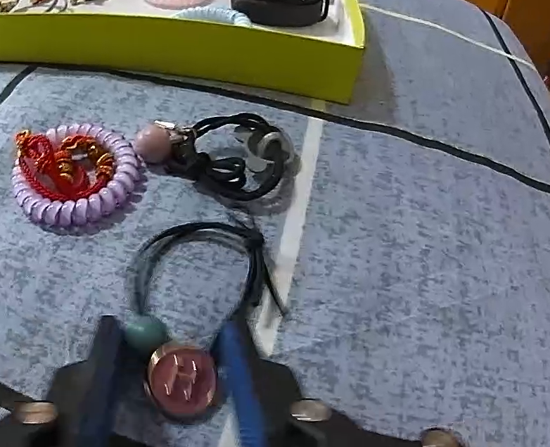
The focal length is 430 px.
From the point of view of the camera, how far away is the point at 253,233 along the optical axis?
15.3 centimetres

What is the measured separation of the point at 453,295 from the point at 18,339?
149 mm

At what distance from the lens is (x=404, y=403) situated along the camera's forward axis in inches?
4.82

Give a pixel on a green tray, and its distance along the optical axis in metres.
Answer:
(131, 48), 0.197 metres

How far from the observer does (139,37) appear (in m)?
0.192

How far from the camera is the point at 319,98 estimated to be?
8.46 inches

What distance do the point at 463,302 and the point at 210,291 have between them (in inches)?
3.66

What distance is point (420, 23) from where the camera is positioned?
1.019 feet

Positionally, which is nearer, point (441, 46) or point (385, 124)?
point (385, 124)

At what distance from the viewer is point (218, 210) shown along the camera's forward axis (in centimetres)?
15.9

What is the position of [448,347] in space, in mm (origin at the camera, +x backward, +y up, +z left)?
(-137, -41, -62)

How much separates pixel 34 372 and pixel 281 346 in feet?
0.245

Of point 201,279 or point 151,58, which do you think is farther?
point 151,58

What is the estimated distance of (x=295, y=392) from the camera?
3.63 inches

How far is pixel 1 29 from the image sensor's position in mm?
185

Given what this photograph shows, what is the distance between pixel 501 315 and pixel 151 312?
0.129 meters

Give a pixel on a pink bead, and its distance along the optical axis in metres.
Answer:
(154, 144), 0.162 metres

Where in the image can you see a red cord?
(76,177)

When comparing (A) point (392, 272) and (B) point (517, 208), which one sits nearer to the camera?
(A) point (392, 272)

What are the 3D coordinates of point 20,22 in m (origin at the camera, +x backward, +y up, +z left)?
(-0.182, 0.109, 0.129)
